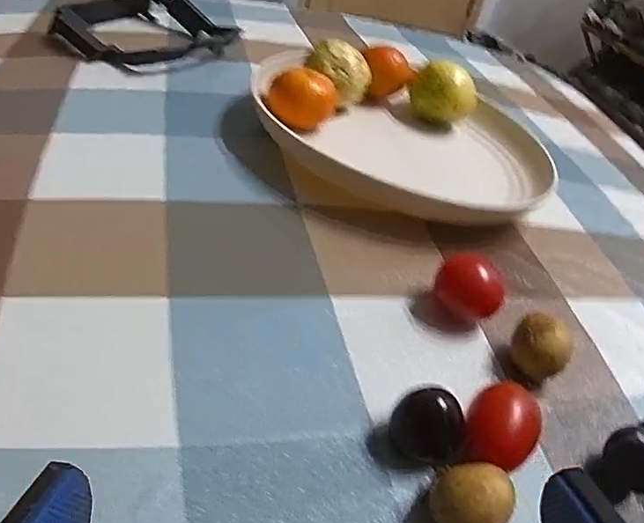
In this image, the depth of the spot at x=123, y=285 is roughly 20 centimeters.
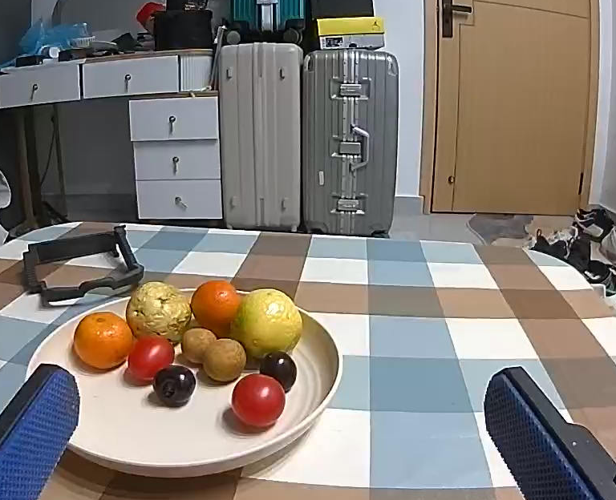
In this image, the depth of the spot at x=96, y=423 is roughly 26 centimeters.
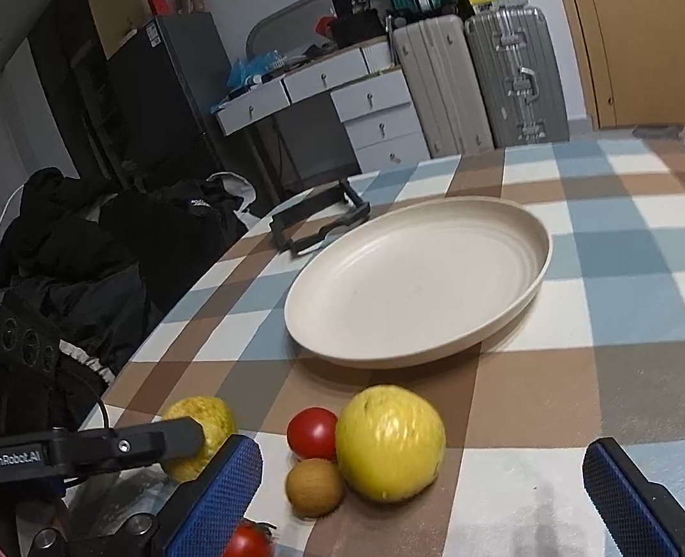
In this image, the depth of the spot at x=536, y=542 is roughly 11 centimeters.
